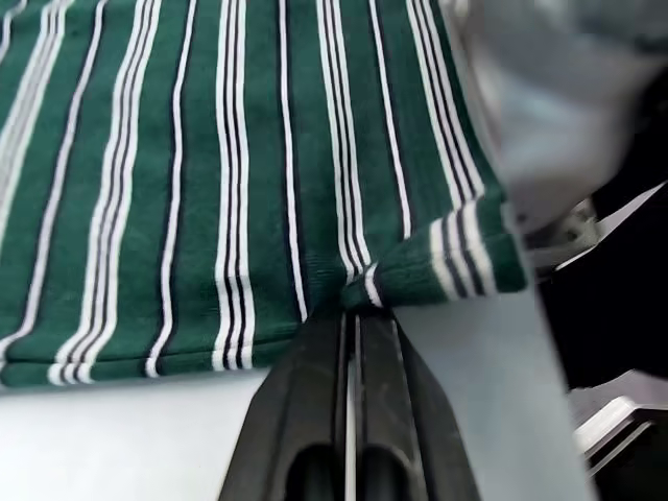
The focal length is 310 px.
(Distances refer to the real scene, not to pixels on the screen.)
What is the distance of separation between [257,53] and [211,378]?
5.18 inches

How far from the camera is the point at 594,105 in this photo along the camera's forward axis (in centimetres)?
15.1

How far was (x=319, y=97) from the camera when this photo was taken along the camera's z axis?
130 millimetres

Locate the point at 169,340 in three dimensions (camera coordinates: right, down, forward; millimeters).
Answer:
(-52, 21, 97)

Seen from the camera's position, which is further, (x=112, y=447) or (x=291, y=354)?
(x=112, y=447)

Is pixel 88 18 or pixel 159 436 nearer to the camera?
pixel 159 436

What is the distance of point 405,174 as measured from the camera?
0.368ft

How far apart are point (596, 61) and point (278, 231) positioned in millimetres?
155

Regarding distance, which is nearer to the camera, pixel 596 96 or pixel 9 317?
pixel 9 317

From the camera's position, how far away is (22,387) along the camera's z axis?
0.339 ft

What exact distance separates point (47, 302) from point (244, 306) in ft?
0.220

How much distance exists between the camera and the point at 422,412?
0.058 meters

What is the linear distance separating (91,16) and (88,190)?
9.6cm

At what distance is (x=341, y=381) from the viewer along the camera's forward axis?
0.062 metres

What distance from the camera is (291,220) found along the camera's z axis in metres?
0.109

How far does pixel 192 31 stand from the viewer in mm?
134

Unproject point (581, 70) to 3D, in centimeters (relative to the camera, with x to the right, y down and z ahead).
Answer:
(10.7, -8.9, 13.9)

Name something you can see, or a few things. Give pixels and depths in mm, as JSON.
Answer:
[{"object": "fabric", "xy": [359, 288], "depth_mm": 77}]
